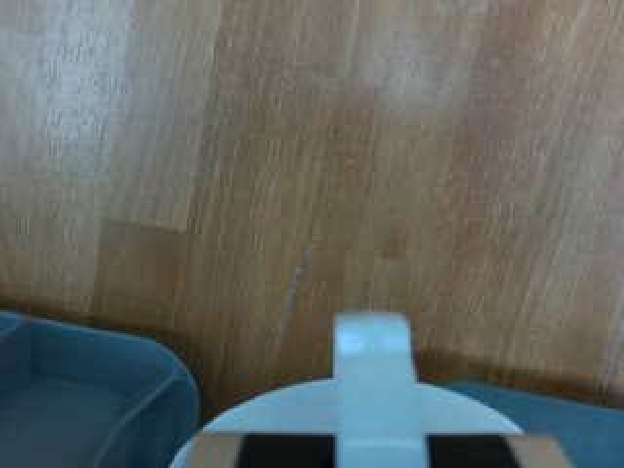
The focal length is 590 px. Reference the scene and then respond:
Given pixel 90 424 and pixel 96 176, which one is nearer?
pixel 90 424

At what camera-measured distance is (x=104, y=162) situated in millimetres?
195

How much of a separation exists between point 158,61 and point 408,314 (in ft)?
0.382

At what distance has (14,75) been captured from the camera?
0.190 metres

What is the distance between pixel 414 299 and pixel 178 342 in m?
0.082

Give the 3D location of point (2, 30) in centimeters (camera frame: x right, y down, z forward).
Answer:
(-10.0, -6.4, 18.8)

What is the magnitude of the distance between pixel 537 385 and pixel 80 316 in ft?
0.518

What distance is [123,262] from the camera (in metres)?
0.200

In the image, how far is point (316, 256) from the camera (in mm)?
200

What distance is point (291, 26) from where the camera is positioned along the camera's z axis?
188mm

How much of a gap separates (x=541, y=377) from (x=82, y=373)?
0.153 m

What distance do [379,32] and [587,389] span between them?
14.0 centimetres

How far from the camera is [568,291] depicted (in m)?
0.202

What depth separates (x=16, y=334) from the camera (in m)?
0.182

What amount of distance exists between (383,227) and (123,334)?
0.095 metres

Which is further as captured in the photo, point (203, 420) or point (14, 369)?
point (203, 420)

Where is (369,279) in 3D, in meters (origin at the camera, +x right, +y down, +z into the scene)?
(0.016, 0.016, 0.202)

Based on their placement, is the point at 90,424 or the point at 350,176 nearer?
the point at 90,424

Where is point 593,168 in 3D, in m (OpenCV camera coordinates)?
(0.088, -0.021, 0.196)

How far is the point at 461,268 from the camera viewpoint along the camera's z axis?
20.1 centimetres

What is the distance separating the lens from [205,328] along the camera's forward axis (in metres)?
0.204
